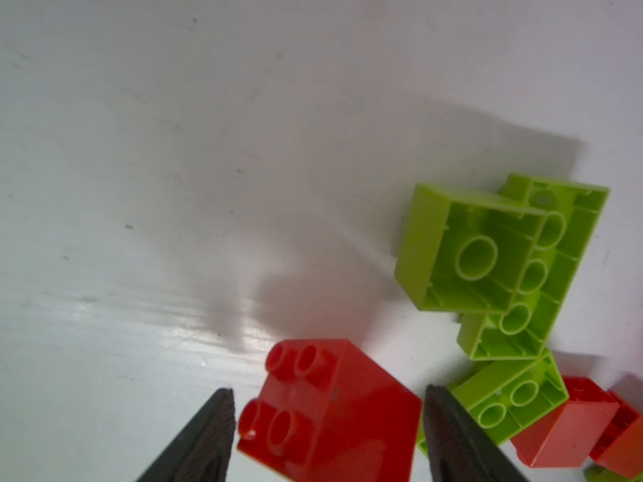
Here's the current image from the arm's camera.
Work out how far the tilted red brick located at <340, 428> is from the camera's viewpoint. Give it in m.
0.080 m

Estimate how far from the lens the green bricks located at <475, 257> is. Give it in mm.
89 mm

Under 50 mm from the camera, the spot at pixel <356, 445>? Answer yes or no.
No

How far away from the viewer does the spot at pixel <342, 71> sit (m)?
0.083 m

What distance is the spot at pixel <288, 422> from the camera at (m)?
0.082 m

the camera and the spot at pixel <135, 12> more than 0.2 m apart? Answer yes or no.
No

